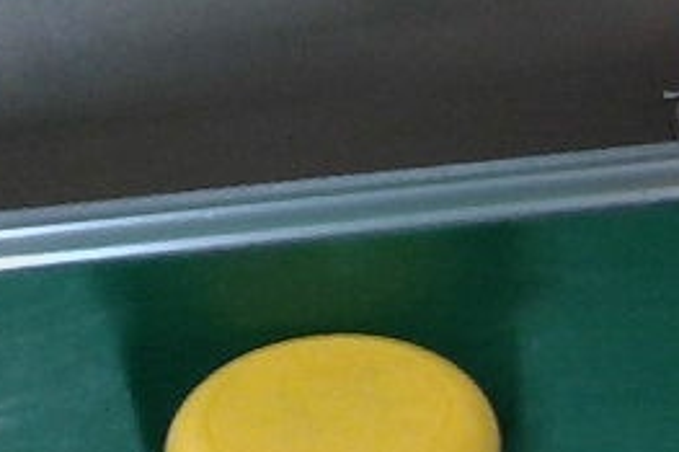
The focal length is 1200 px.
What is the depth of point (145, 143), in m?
0.23
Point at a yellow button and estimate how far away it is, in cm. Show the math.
Location: (329, 450)
Endpoints: (166, 450), (499, 450)
Size in pixels = 499 - 166 = 333 px
True size: about 4.1 cm
Depth = focal length * true size / size in pixels = 1200 * 4.1 / 333 = 14.8 cm
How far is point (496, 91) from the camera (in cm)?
22.1
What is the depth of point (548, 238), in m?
0.15
